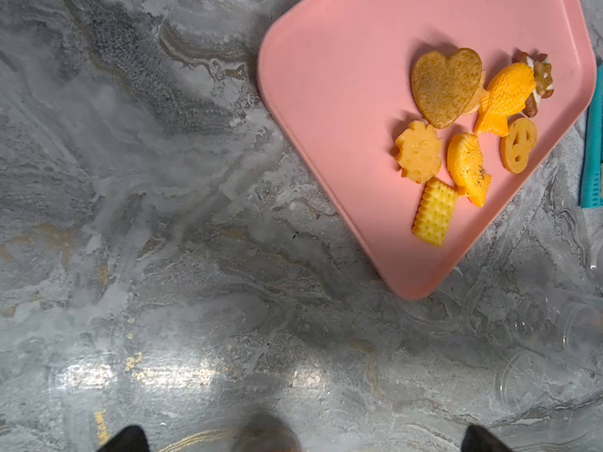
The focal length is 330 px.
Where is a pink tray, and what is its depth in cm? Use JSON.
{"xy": [341, 49], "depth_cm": 22.8}
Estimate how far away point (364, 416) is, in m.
0.282
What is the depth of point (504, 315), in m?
0.338
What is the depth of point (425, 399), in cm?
30.9
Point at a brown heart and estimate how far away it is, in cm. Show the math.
Location: (445, 78)
Endpoints: (411, 91), (481, 85)
Apparent span = sqrt((481 - 411)**2 + (91 - 85)**2) = 70 px
Actual span ~ 4.9 cm
Depth = focal length * actual span / apparent span = 330 * 4.9 / 70 = 23.1 cm
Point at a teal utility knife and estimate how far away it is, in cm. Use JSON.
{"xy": [594, 183], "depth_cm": 35.0}
